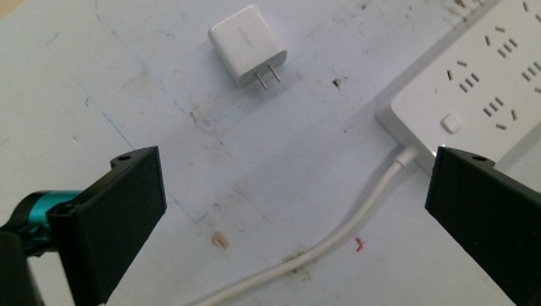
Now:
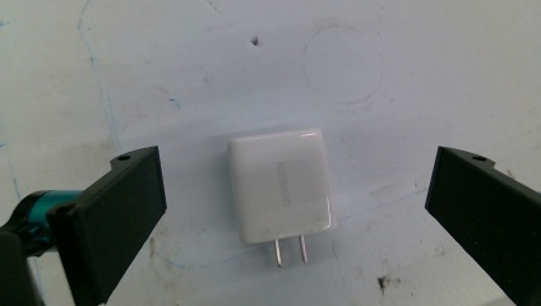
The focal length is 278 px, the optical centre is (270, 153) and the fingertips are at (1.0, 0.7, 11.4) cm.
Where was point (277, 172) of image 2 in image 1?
[239, 32]
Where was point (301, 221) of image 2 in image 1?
[264, 52]
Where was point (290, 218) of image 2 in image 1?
[257, 53]
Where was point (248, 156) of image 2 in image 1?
[221, 33]
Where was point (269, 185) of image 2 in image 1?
[238, 42]
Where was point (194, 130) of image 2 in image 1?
[188, 45]
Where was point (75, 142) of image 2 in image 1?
[126, 79]
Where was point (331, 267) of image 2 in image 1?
[301, 86]
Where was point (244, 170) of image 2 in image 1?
[222, 41]
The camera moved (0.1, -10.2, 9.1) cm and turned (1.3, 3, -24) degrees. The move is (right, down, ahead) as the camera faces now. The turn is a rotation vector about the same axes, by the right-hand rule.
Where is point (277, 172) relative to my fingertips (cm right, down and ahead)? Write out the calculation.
In image 1: (239, 32)
Lens distortion: small
Corrected for the turn = (239, 32) rotated by (-1.3, -3, 24) degrees = (275, 34)
Shift in y = 34 − 172 = -138 px
Pixels from centre = 34 − 153 = -119 px
Depth = (focal length × move down − pixels from centre × move ahead) / shift = (278 × (-10.2) − (-119) × 9.1) / (-138) = (-2835.6 − (-1082.9)) / (-138) = -1752.7 / (-138) = 12.7 cm
Right of the camera = (x − centre x) × depth / focal length = (277 − 270) × 12.7 / 278 = 0.3 cm
Down from the camera = (y − centre y) × depth / focal length = (172 − 153) × 12.7 / 278 = 0.9 cm
Offset = (right, down, depth) − fingertips = (0.3, 0.9, 12.7) − (1.0, 0.7, 11.4) = (-0.7, 0.2, 1.3) cm
Between the fingers? maybe
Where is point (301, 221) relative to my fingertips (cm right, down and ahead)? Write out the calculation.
In image 1: (264, 52)
Lens distortion: small
Corrected for the turn = (264, 52) rotated by (-1.3, -3, 24) degrees = (290, 62)
Shift in y = 62 − 221 = -159 px
Pixels from centre = 62 − 153 = -91 px
Depth = (focal length × move down − pixels from centre × move ahead) / shift = (278 × (-10.2) − (-91) × 9.1) / (-159) = (-2835.6 − (-828.1)) / (-159) = -2007.5 / (-159) = 12.6 cm
Right of the camera = (x − centre x) × depth / focal length = (301 − 270) × 12.6 / 278 = 1.4 cm
Down from the camera = (y − centre y) × depth / focal length = (221 − 153) × 12.6 / 278 = 3.1 cm
Offset = (right, down, depth) − fingertips = (1.4, 3.1, 12.6) − (1.0, 0.7, 11.4) = (0.4, 2.4, 1.2) cm
Between the fingers? no
